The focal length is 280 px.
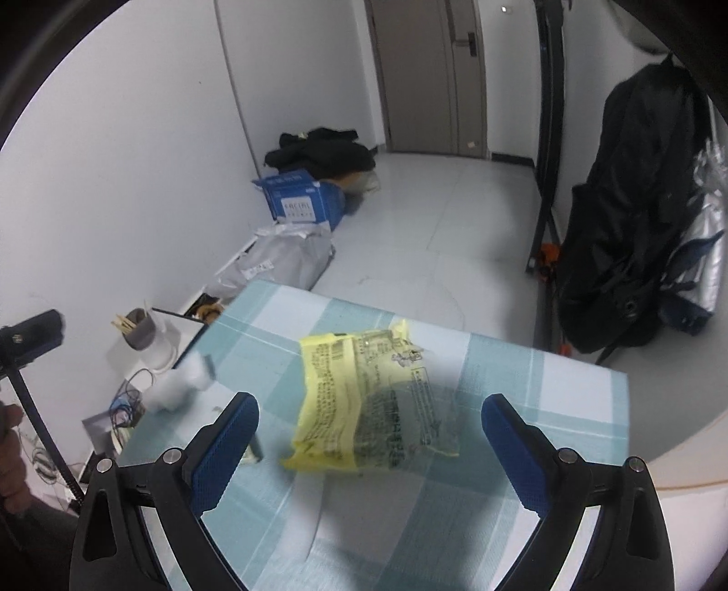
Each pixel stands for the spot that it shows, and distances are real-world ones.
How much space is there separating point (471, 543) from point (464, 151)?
7.669 ft

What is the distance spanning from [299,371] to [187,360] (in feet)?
0.389

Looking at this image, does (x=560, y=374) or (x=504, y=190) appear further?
(x=504, y=190)

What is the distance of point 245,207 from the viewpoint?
1.033 meters

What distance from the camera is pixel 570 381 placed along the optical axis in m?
0.185

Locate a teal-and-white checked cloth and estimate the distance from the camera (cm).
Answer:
[523, 400], 18.6 cm

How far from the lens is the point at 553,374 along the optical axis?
193 mm

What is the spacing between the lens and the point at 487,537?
4.95 inches

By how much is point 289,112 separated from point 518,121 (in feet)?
5.191

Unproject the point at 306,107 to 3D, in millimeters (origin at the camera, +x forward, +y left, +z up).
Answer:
(1179, 348, 1122)

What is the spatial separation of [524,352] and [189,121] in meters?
1.127

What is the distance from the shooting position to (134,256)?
0.633 m

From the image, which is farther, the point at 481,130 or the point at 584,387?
the point at 481,130

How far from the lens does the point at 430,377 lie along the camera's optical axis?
0.215m

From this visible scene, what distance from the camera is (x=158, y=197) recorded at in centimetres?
65.3

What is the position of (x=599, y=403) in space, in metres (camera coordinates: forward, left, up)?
(0.165, -0.188, -0.073)

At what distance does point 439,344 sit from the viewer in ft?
0.766

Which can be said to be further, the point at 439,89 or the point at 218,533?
the point at 439,89
